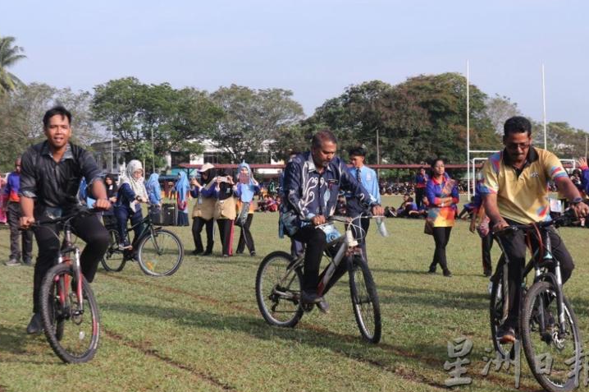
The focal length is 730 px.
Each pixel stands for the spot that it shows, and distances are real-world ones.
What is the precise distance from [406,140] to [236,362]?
208 feet

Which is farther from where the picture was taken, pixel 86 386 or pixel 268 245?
pixel 268 245

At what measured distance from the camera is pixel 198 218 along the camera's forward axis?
46.5 feet

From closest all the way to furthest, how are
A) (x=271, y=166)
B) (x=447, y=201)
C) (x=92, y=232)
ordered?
(x=92, y=232), (x=447, y=201), (x=271, y=166)

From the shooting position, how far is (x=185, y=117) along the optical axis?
7527 cm

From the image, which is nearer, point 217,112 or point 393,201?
point 393,201

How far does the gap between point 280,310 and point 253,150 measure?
72.6m

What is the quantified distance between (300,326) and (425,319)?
4.41 feet

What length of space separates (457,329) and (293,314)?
1592 millimetres

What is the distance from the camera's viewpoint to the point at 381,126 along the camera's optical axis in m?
68.6

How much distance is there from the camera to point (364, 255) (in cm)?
942

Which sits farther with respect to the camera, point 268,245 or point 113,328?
point 268,245

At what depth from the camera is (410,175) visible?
68645 millimetres

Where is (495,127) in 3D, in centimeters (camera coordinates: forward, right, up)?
(7767, 2139, 726)

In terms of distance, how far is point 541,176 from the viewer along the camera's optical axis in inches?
224

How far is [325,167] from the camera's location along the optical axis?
22.3 ft

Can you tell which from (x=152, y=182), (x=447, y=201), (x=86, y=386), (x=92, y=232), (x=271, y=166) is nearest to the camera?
(x=86, y=386)

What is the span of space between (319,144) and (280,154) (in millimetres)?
68612

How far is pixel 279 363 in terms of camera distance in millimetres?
5718

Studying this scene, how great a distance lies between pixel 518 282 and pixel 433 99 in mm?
64008

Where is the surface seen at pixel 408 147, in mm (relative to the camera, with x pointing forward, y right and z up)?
(67777, 10656, 4508)

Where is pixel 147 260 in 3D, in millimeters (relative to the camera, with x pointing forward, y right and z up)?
(11192, -2272, -1000)

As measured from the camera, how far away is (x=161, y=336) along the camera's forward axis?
668 centimetres
